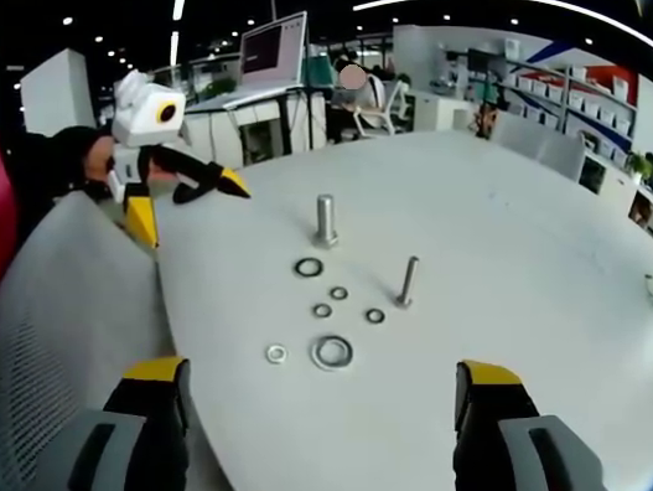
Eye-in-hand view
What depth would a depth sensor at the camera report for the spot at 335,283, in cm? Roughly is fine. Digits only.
28
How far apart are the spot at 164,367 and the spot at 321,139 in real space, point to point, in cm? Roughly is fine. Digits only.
227
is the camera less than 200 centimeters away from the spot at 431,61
no
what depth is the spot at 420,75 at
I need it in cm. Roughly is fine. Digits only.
306
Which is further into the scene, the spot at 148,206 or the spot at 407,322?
spot at 407,322
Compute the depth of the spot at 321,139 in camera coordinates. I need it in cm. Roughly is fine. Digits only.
214
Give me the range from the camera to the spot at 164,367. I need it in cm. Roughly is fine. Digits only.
8
